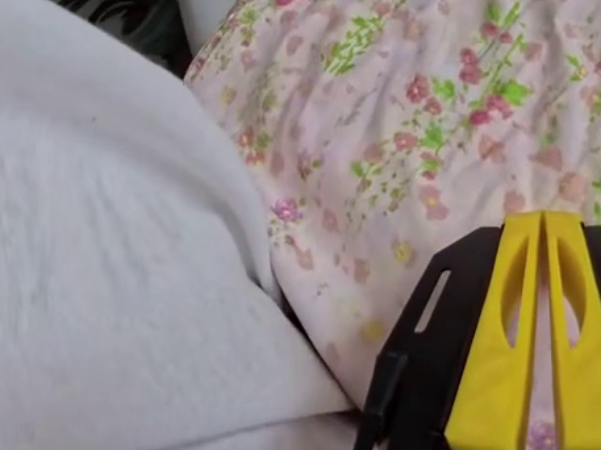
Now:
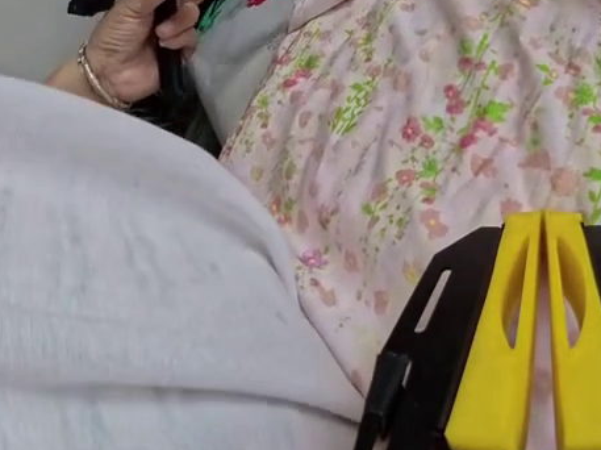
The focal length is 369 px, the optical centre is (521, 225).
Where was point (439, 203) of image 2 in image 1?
[441, 180]
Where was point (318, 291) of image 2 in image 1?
[294, 251]
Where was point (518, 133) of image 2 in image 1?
[534, 123]
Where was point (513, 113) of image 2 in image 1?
[532, 100]
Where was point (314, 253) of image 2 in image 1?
[289, 203]
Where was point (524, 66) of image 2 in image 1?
[553, 52]
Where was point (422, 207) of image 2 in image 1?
[422, 181]
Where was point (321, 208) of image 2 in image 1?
[302, 155]
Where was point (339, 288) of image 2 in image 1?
[316, 249]
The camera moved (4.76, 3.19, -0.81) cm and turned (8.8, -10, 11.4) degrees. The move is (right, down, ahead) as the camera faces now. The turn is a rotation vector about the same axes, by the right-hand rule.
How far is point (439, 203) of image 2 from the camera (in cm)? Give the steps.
Match in image 1: (441, 180)
Lens distortion: small
Without the rotation = (441, 180) rotated by (-8.8, 10, -11.4) degrees = (505, 247)
Disparity in x = 505 - 439 = 66 px
Pixels from centre = 505 - 521 = -16 px
Depth = (focal length * move right - pixels from centre * move ahead) / disparity = (369 * 4.76 - (-16) * (-0.81)) / 66 = (1756.44 - 12.96) / 66 = 1743.48 / 66 = 26.4 cm
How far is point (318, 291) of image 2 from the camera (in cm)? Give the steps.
Match in image 1: (294, 251)
Lens distortion: too large to triangulate
Depth by eye ≈ 26.8 cm
